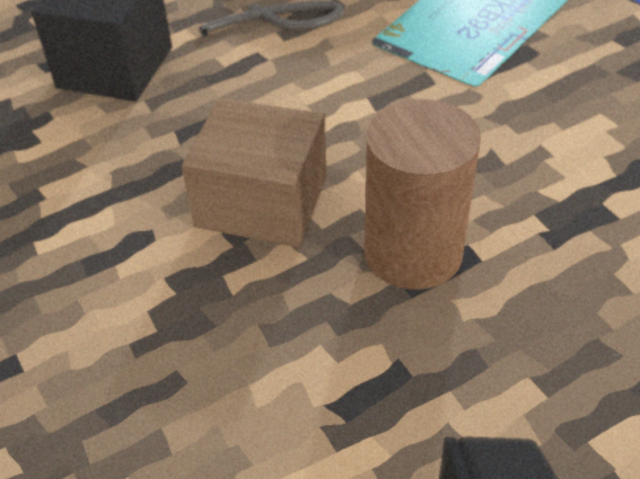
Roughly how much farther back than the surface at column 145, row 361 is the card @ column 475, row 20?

11.6 centimetres

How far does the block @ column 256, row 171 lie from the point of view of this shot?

28.6 centimetres

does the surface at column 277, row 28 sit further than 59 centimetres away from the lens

no

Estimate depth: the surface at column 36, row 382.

27.0 centimetres

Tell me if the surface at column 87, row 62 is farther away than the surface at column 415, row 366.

yes

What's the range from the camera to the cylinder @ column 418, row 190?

25.7 centimetres

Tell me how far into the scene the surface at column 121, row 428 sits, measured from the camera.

25.8 centimetres

